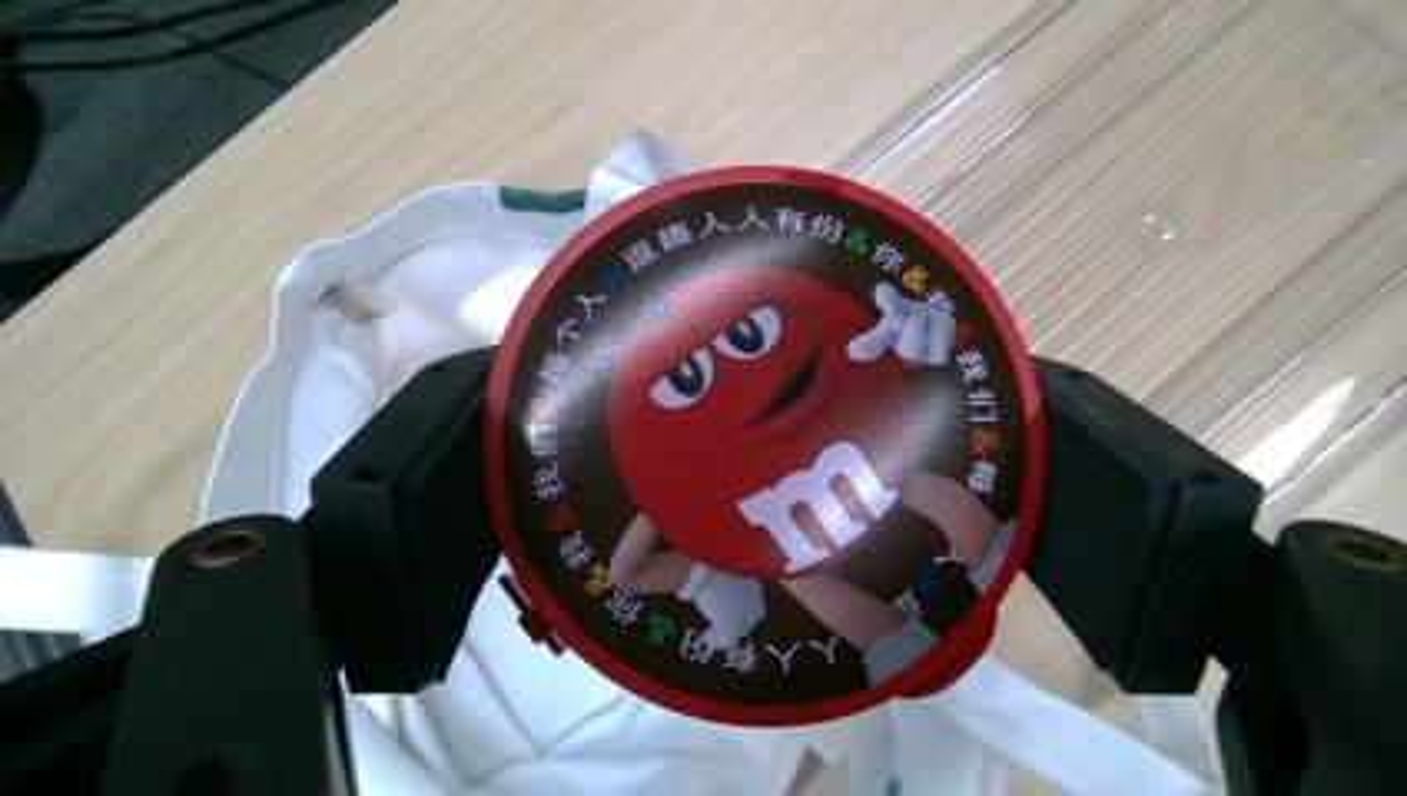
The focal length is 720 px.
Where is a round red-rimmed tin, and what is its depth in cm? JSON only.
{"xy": [764, 482], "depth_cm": 8.6}
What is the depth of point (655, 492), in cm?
8.6
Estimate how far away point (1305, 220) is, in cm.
29.6
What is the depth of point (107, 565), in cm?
21.9
